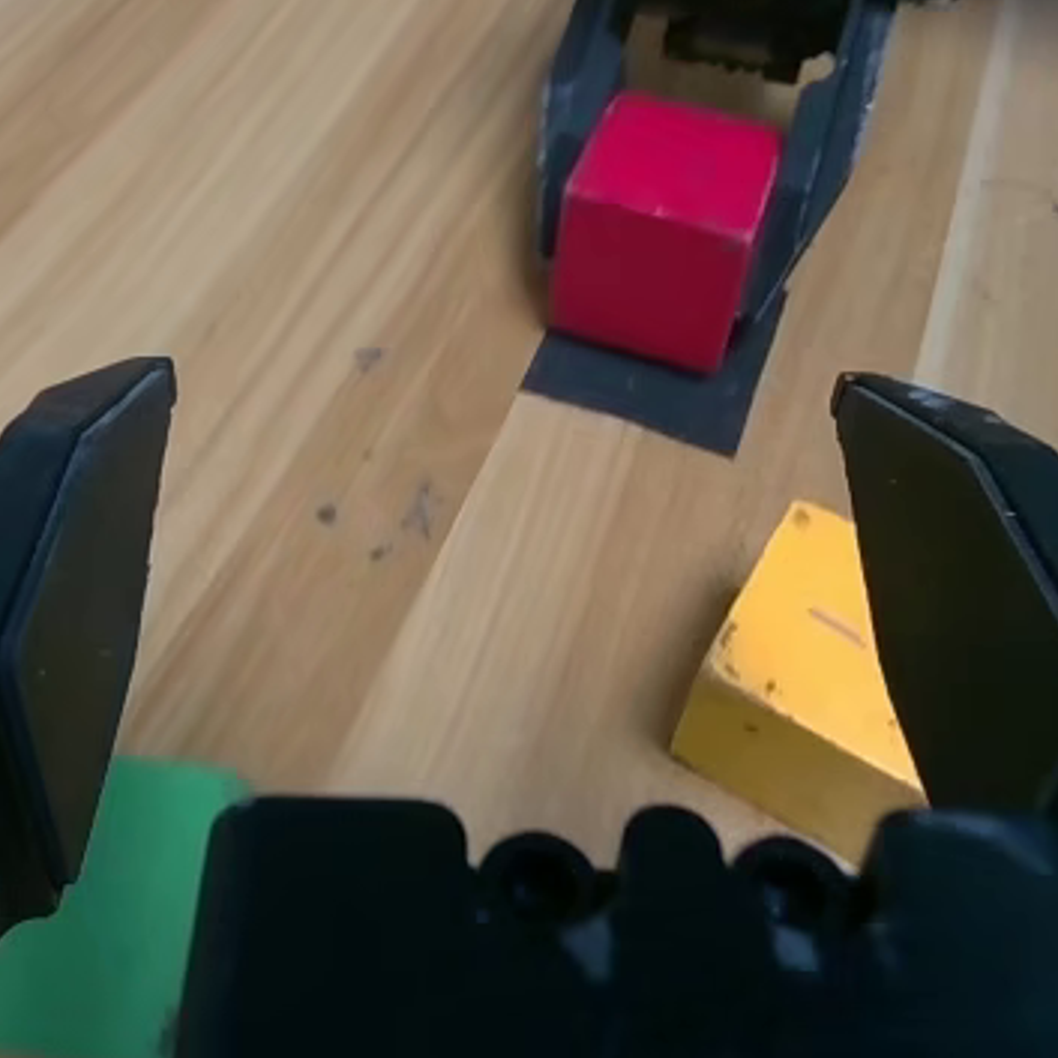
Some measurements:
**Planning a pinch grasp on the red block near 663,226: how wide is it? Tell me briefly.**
0.040 m wide.

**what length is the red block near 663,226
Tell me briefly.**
Looks like 0.056 m.

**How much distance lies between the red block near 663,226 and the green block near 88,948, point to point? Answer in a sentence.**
The distance is about 0.165 m.

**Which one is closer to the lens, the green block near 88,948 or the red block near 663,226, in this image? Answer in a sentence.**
The closer one is the green block.

